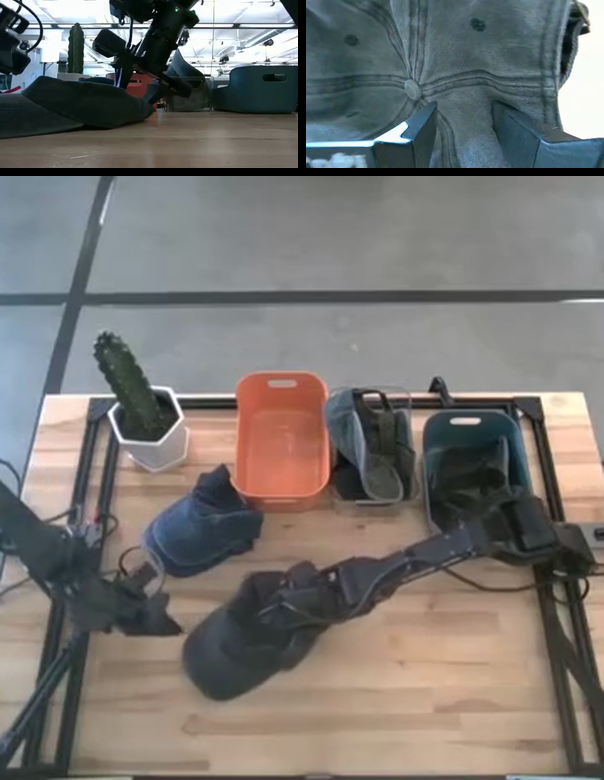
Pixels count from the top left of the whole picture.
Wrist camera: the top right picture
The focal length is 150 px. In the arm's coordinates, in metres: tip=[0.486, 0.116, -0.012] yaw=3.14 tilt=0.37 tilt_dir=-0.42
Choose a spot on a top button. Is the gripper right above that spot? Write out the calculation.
Top button: at (412, 89)
Where the gripper would land: (469, 110)
Gap right in the picture ~ -0.045 m
Gap up in the picture ~ 0.013 m
Picture right, in the arm's axes = (cos(yaw), sin(yaw)) = (cos(3.14), sin(3.14)) = (-1.000, 0.002)
Picture up, in the arm's axes = (-sin(yaw), cos(yaw)) = (-0.002, -1.000)
Move = gap right * picture right + gap up * picture up = -0.045 * (-1.000, 0.002) + 0.013 * (-0.002, -1.000) = (0.045, -0.013) m
New position = tip + move = (0.486, 0.116) + (0.045, -0.013) = (0.531, 0.103) m
Length of the move = sqrt(0.045**2 + (-0.013)**2) = 0.047 m
Lined up (within 0.02 m)? 0.047 >= 0.02, so no
